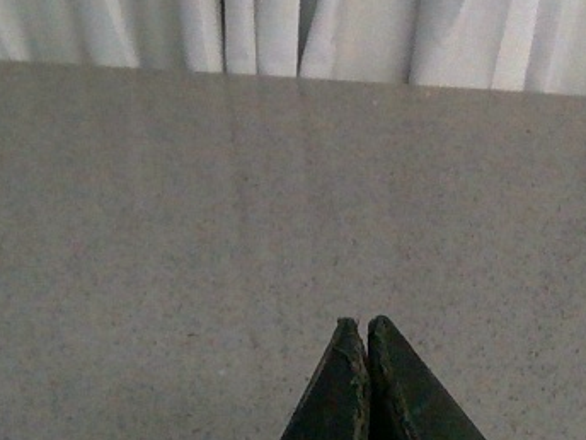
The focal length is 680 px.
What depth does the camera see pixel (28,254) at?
0.440 meters
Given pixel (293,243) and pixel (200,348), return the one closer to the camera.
pixel (200,348)
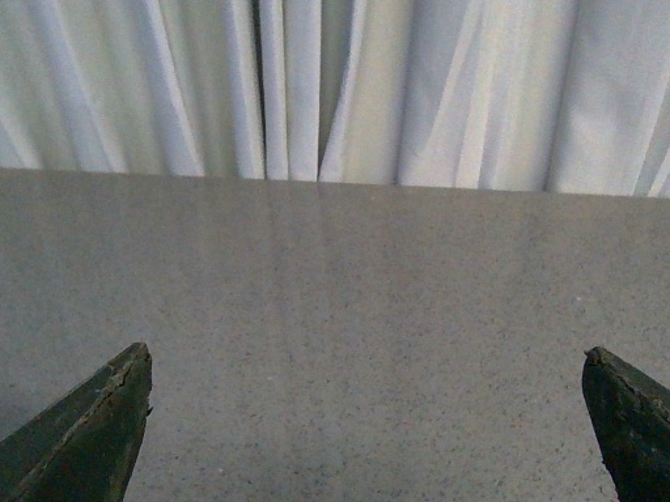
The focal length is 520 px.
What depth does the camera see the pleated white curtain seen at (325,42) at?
0.584 meters
